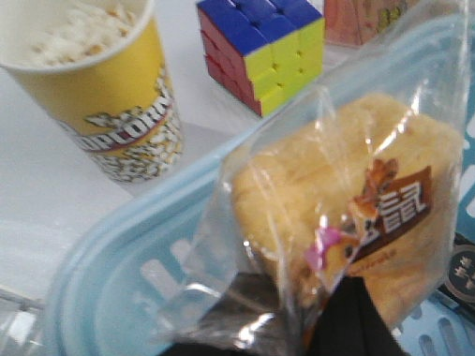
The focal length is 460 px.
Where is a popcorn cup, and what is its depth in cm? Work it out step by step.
Location: (111, 100)
Edge pixels: (26, 91), (171, 91)
Apparent size = 171 - 26 = 145 px
Actual size: about 10.4 cm
Distance from the camera = focal length * actual size / apparent size = 460 * 10.4 / 145 = 33.0 cm
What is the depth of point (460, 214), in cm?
40.2
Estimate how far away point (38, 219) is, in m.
0.43
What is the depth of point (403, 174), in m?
0.12
